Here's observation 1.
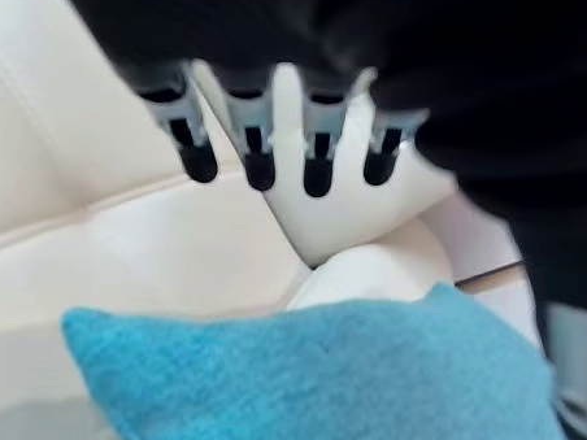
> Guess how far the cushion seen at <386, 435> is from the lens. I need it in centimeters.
13.9 centimetres.
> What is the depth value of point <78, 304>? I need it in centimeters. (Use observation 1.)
27.5 centimetres.
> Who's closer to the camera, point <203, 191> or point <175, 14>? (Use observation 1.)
Point <175, 14>.
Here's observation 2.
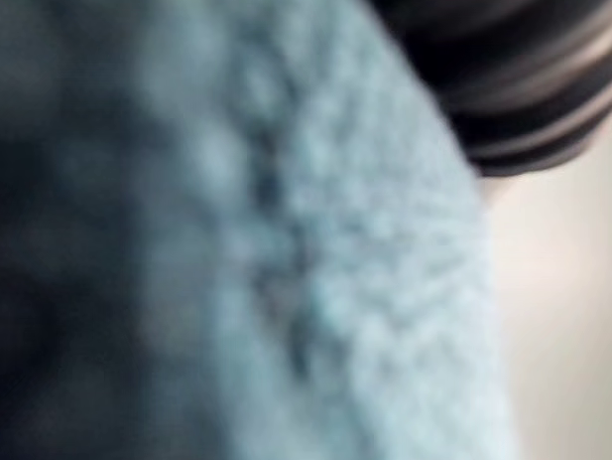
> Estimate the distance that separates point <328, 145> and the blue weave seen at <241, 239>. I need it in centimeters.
2.9 centimetres.
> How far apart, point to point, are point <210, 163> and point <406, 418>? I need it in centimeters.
8.1 centimetres.
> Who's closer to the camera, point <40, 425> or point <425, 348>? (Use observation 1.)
Point <425, 348>.
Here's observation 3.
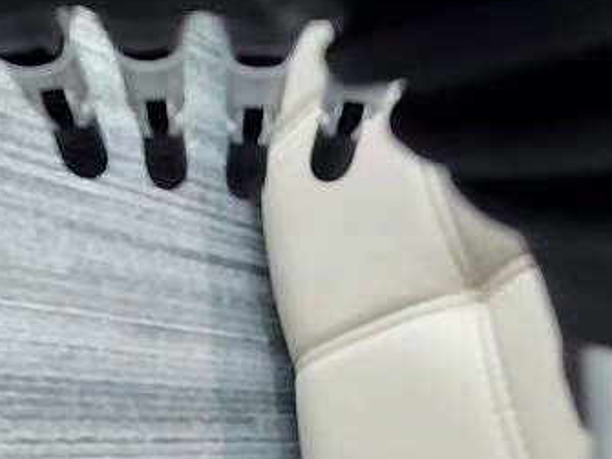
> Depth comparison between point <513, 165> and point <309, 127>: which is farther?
Point <309, 127>.
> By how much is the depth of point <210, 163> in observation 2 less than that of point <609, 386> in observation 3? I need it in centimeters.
5.3 centimetres.
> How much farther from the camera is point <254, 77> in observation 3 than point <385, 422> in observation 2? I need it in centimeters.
8.4 centimetres.
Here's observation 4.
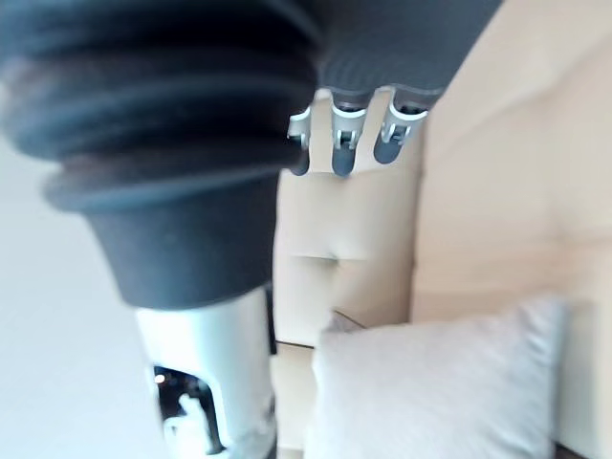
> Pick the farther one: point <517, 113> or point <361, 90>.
Point <517, 113>.
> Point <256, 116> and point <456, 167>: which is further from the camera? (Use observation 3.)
Point <256, 116>.
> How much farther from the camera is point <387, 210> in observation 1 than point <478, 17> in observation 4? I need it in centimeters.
50.4 centimetres.
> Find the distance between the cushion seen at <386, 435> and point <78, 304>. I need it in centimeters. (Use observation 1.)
22.9 centimetres.
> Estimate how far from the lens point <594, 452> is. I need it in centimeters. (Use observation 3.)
14.4 centimetres.
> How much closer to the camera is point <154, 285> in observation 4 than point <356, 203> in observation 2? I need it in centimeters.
2.4 centimetres.
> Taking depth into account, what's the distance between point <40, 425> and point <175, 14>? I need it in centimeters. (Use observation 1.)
24.5 centimetres.
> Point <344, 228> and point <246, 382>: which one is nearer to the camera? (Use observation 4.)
Point <246, 382>.
